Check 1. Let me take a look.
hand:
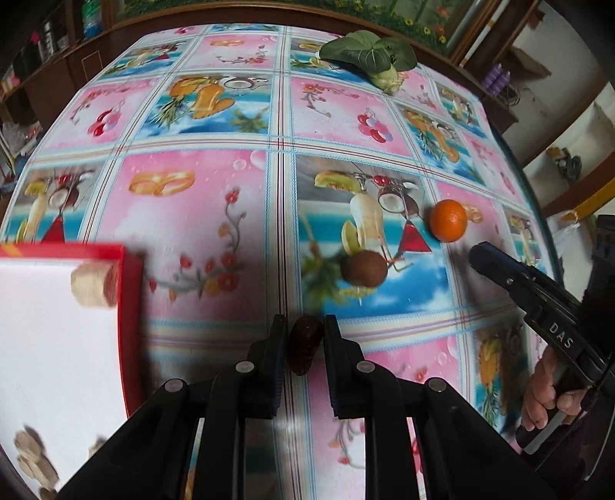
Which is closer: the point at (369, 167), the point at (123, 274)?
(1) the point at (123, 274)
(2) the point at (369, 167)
1
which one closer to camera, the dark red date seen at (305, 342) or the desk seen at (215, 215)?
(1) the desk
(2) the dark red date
2
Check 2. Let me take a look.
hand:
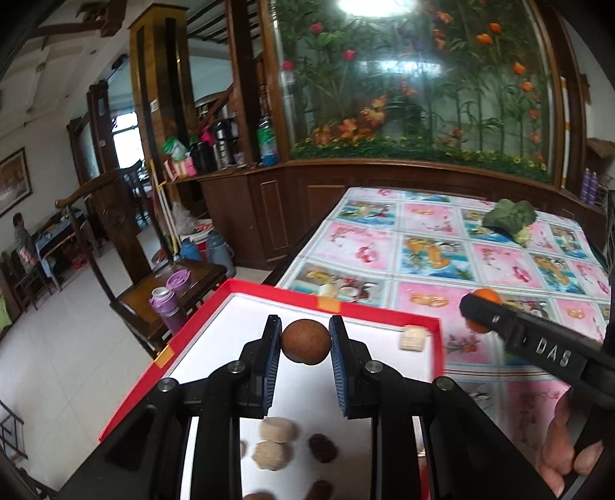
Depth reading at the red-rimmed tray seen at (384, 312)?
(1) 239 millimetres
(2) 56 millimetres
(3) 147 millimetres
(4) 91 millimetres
1
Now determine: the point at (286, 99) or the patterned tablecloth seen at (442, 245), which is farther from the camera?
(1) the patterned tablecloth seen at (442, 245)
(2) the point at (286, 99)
2
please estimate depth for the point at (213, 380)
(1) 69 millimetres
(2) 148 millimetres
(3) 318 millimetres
1
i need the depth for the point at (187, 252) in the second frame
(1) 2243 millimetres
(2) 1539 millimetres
2
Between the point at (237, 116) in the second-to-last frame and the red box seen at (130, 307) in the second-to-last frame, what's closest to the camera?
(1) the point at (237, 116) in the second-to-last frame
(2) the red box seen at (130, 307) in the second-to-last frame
2
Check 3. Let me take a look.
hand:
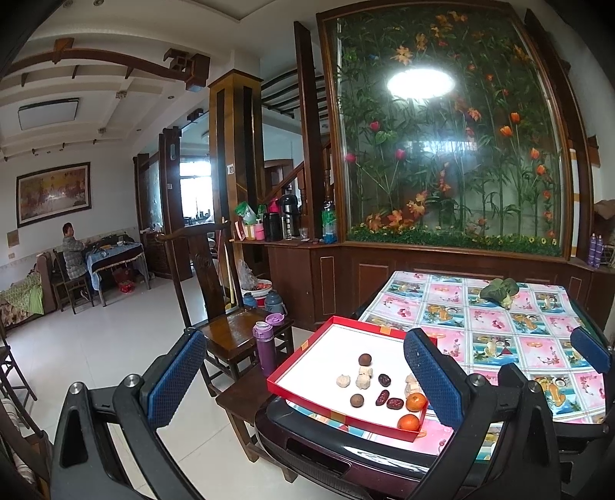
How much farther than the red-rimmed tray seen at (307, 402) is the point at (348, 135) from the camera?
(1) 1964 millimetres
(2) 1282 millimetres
2
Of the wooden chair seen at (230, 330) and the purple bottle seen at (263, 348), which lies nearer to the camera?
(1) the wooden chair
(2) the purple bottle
2
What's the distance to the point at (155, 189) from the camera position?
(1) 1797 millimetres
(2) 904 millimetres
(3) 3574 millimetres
3
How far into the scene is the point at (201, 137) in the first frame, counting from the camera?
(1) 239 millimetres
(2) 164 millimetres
2
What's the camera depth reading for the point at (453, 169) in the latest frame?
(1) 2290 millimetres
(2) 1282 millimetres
2
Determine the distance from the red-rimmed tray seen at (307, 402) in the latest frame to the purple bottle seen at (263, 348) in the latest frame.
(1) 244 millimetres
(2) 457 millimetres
2
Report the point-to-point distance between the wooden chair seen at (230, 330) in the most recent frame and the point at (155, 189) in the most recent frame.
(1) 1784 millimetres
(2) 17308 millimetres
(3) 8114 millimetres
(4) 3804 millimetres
4
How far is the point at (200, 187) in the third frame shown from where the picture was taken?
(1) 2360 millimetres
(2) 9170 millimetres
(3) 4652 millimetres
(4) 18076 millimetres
3
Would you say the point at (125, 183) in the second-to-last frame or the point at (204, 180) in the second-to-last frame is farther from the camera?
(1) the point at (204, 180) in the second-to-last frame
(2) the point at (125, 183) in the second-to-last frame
2
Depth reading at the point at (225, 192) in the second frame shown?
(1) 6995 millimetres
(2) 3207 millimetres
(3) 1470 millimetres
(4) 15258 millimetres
3
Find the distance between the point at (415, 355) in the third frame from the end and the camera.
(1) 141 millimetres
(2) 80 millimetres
1
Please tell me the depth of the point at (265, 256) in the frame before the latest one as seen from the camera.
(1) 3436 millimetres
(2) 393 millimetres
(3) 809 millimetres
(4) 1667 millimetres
4
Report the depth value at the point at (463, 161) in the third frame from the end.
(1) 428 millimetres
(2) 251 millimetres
2
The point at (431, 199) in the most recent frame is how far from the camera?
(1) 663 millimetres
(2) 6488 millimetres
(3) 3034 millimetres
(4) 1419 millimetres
4
